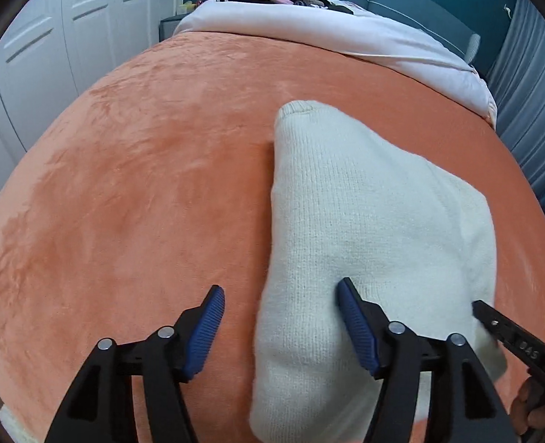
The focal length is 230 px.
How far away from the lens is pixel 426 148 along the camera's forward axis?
1.076 ft

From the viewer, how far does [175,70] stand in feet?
1.13

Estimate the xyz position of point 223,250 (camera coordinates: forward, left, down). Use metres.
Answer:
(0.173, 0.038, 0.022)

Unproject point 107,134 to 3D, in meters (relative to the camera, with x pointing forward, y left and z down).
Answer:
(0.223, 0.218, -0.117)

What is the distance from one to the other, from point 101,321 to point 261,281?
0.432 ft

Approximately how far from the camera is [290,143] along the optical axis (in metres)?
0.17

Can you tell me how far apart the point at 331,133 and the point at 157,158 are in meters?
0.17

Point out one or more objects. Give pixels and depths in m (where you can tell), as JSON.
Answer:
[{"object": "white quilt", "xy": [352, 37]}, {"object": "folded cream knit garment", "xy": [352, 228], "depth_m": 0.131}, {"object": "orange plush blanket", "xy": [133, 210], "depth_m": 0.176}]

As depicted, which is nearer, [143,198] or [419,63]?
[143,198]

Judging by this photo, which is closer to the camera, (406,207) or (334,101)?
(406,207)

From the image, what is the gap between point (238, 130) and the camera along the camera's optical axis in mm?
256

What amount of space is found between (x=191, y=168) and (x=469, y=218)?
30.1 centimetres

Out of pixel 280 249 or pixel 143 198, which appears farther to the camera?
pixel 143 198

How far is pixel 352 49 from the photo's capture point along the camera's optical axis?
599mm

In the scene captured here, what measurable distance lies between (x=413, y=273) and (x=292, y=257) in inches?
3.48

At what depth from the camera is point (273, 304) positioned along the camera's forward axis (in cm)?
11.6

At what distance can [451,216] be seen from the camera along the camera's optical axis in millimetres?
167

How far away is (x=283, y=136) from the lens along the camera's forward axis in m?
0.18
